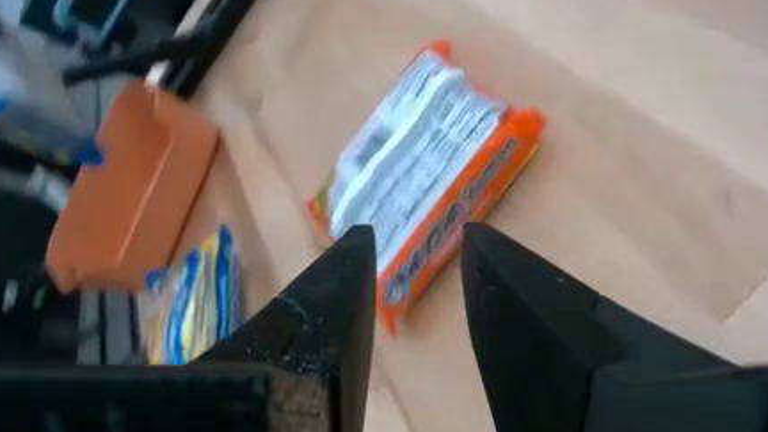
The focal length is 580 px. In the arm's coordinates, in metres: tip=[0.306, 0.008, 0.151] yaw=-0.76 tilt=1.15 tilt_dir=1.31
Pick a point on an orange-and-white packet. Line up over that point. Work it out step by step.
Orange-and-white packet: at (434, 159)
Where the gripper would land: (727, 368)
Offset right in the image ~ -0.096 m
Offset up in the image ~ 0.117 m
Image right, in the arm's axes = (cos(yaw), sin(yaw)) = (cos(-0.76), sin(-0.76)) = (0.725, -0.689)
Image up, in the arm's axes = (-sin(yaw), cos(yaw)) = (0.689, 0.725)
Move = offset right * image right + offset up * image up = -0.096 * (0.725, -0.689) + 0.117 * (0.689, 0.725) = (0.011, 0.151) m
Target = tip + move = (0.306, 0.008) + (0.011, 0.151) = (0.317, 0.159) m
Distance to move = sqrt(0.011**2 + 0.151**2) = 0.151 m
Lined up to begin with (within 0.02 m)? 0.151 >= 0.02, so no
